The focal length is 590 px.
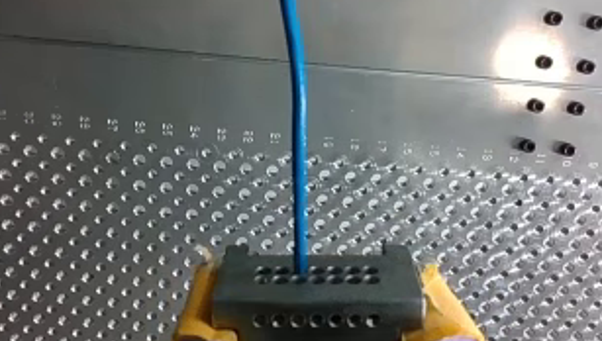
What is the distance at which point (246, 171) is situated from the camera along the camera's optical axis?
1.472 feet

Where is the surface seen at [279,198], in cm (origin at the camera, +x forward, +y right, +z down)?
(45.3, -1.7, 2.2)

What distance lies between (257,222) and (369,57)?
15.0 centimetres

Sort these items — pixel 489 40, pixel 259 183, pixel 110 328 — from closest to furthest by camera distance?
1. pixel 489 40
2. pixel 259 183
3. pixel 110 328

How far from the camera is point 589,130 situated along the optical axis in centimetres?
43.8

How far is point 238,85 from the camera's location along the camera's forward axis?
431 millimetres

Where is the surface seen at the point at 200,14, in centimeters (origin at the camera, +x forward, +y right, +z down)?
(41.9, -7.0, -10.8)

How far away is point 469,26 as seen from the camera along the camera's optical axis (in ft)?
1.376

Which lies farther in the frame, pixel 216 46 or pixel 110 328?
pixel 110 328

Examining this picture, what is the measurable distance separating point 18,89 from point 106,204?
4.06 inches

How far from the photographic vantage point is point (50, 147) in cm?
44.4

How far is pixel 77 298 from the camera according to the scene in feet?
1.560

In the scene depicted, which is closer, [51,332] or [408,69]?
[408,69]

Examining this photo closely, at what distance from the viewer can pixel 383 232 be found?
459mm

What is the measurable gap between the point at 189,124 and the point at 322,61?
0.354 ft

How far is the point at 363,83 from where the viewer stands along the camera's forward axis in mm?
430

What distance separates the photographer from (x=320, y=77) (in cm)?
42.9

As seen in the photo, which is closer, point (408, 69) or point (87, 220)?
point (408, 69)

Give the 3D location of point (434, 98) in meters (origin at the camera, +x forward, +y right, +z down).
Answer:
(0.433, 0.097, -0.052)

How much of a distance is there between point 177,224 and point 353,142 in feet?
0.497

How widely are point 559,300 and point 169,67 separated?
1.167 feet

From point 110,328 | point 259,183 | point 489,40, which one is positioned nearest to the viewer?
point 489,40
